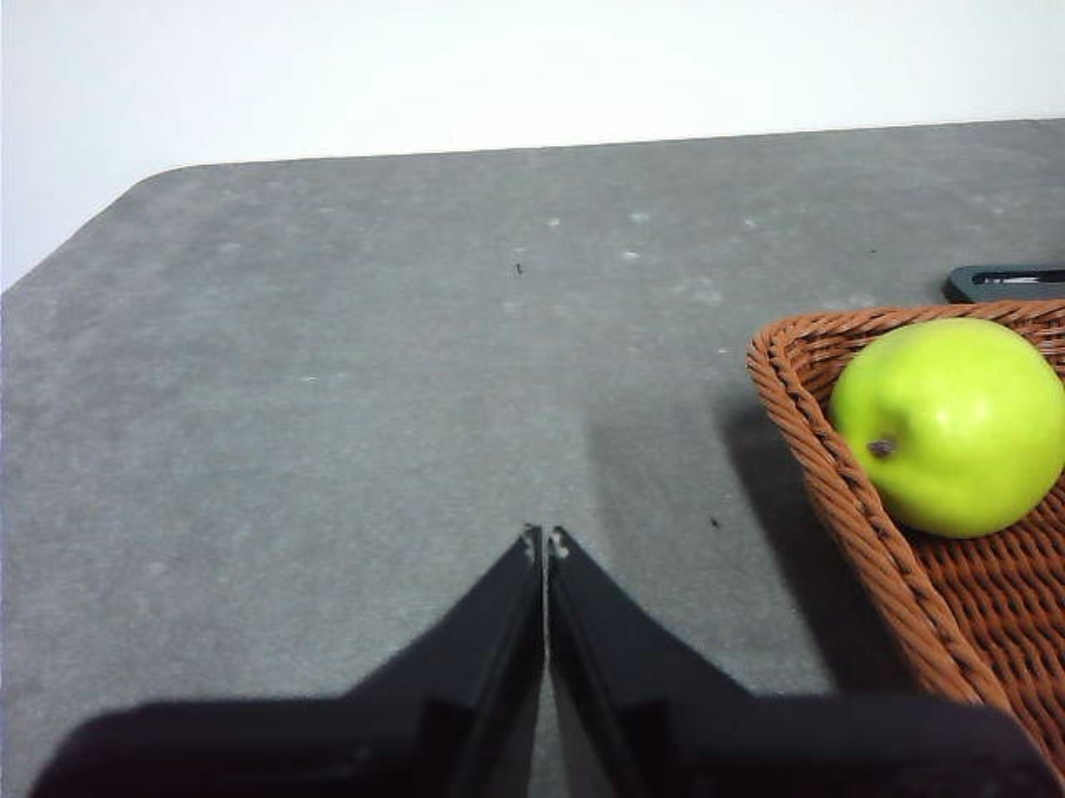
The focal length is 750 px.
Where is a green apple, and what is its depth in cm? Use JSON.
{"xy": [949, 424], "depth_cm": 22.8}
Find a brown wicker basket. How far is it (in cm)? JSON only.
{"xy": [832, 482], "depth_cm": 21.7}
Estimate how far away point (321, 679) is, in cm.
24.5
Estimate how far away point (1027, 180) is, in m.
0.606
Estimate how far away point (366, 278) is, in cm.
49.6
